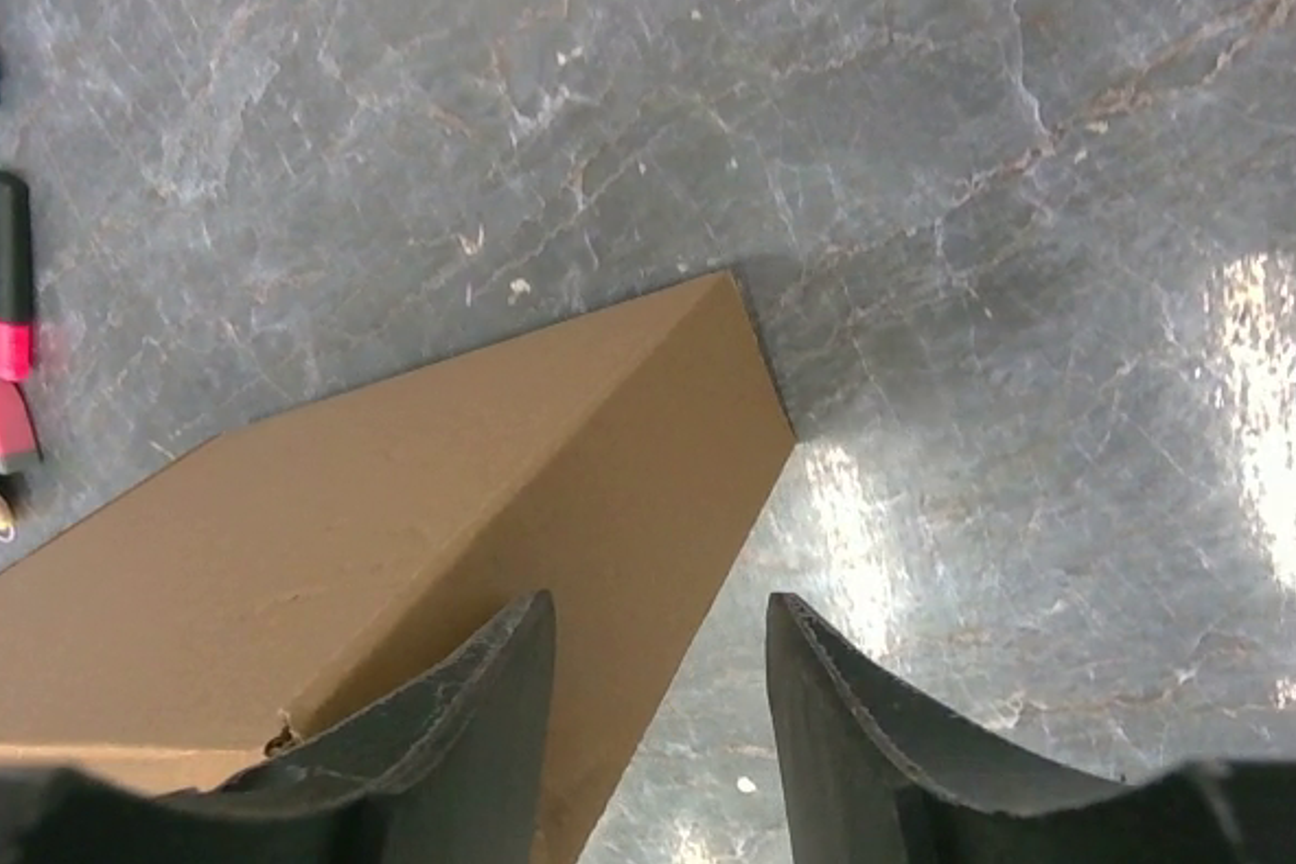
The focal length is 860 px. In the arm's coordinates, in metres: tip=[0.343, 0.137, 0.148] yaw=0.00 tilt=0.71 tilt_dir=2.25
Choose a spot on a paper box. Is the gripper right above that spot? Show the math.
Paper box: at (592, 460)
Going straight down, the gripper lands at: (869, 432)
Error right in the picture ≈ -0.032 m
Error up in the picture ≈ 0.014 m, after correcting for the viewing angle (in raw pixels, the point is below the landing spot)
Picture right, in the arm's axes = (cos(yaw), sin(yaw)) = (cos(0.00), sin(0.00)) = (1.000, 0.000)
Picture up, in the arm's axes = (-sin(yaw), cos(yaw)) = (0.000, 1.000)
Move = error right × picture right + error up × picture up = -0.032 × (1.000, 0.000) + 0.014 × (0.000, 1.000) = (-0.032, 0.014) m
Target = tip + move = (0.343, 0.137) + (-0.032, 0.014) = (0.311, 0.151) m
Distance to move = √((-0.032)² + 0.014²) = 0.035 m
Lined up (within 0.02 m)? 0.035 ≥ 0.02, so no
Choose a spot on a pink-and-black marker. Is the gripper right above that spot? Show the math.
Pink-and-black marker: at (7, 263)
Going straight down, the gripper lands at: (869, 432)
Error right in the picture ≈ -0.427 m
Error up in the picture ≈ 0.040 m
Picture right, in the arm's axes = (cos(yaw), sin(yaw)) = (cos(0.00), sin(0.00)) = (1.000, 0.000)
Picture up, in the arm's axes = (-sin(yaw), cos(yaw)) = (0.000, 1.000)
Move = error right × picture right + error up × picture up = -0.427 × (1.000, 0.000) + 0.040 × (0.000, 1.000) = (-0.427, 0.040) m
Target = tip + move = (0.343, 0.137) + (-0.427, 0.040) = (-0.084, 0.177) m
Distance to move = √((-0.427)² + 0.040²) = 0.429 m
Lined up (within 0.02 m)? 0.429 ≥ 0.02, so no
